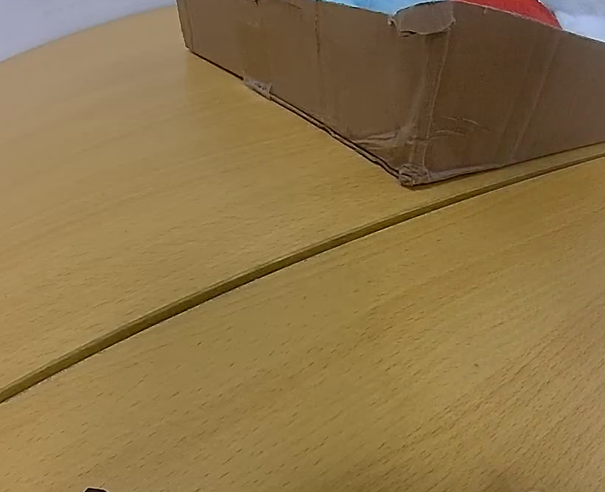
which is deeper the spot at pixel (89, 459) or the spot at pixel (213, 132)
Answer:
the spot at pixel (213, 132)
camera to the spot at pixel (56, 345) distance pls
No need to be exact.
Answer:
0.15 meters
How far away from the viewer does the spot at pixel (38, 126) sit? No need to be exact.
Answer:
0.33 meters
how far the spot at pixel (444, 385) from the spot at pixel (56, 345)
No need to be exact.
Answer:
0.14 meters
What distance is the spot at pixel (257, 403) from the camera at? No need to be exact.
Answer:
0.13 meters
